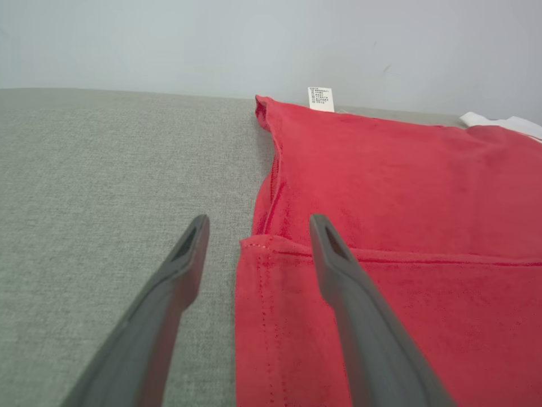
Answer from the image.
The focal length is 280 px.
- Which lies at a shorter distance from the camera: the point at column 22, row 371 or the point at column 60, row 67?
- the point at column 22, row 371
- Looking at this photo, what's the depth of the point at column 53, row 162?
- 18.2 centimeters
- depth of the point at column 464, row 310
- 14.6 centimeters
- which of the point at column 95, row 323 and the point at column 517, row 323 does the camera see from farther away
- the point at column 517, row 323
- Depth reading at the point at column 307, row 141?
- 24.1 centimeters
